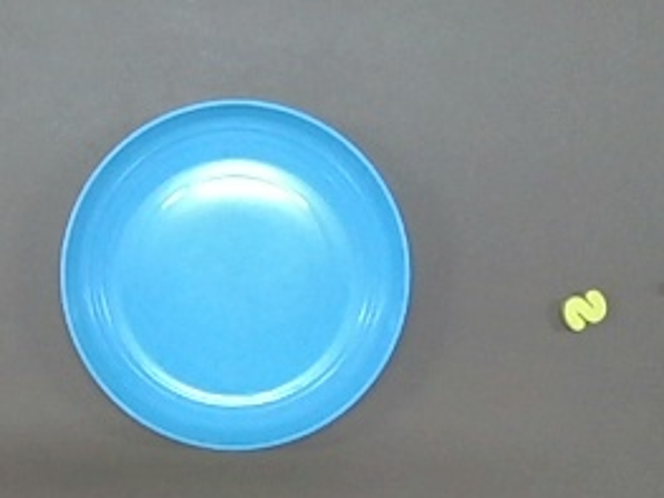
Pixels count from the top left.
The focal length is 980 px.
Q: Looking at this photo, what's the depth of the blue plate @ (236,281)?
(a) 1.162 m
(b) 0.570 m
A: (b) 0.570 m
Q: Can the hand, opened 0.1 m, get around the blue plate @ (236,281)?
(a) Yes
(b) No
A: (b) No
